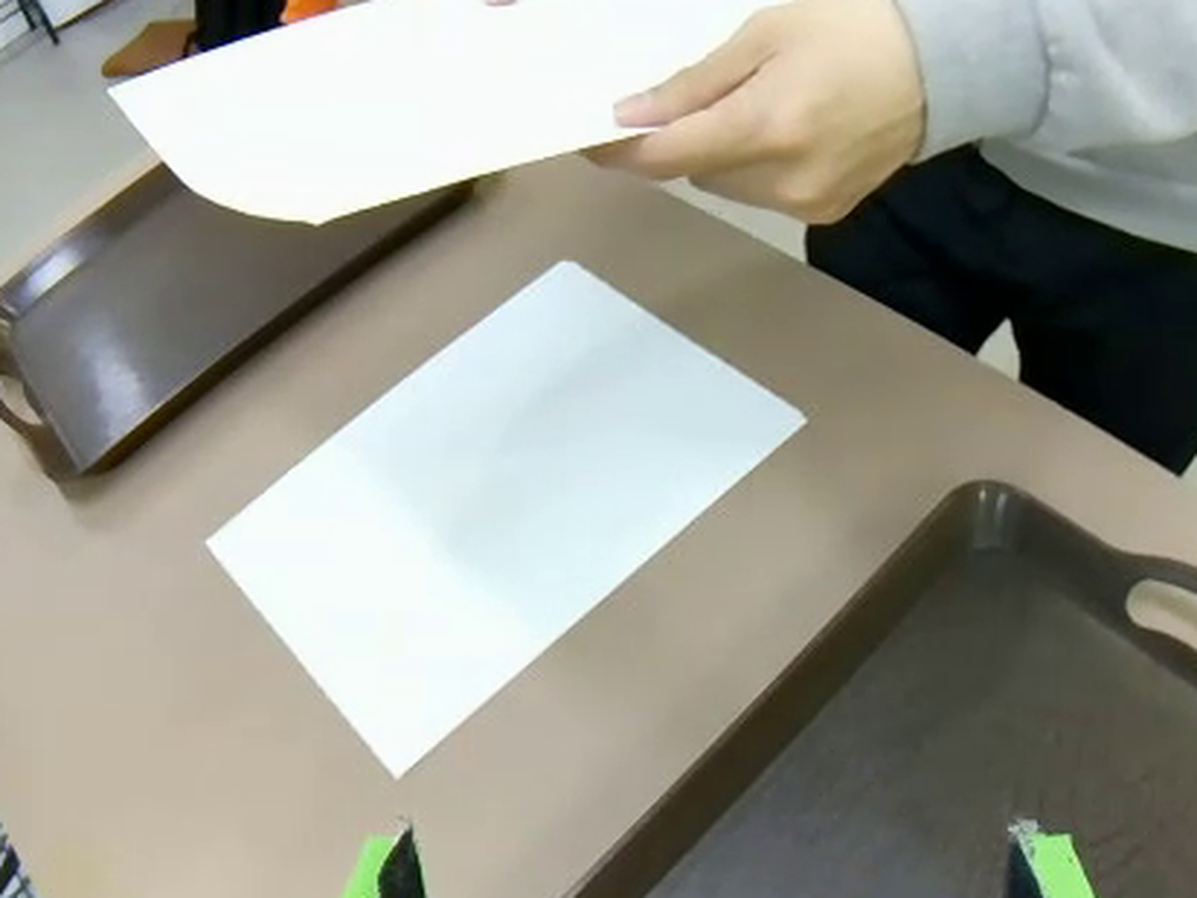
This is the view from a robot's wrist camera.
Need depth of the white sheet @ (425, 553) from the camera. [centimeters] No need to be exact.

Maybe 57 cm.

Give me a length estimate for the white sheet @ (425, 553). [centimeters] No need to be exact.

Best guess, 30 cm.

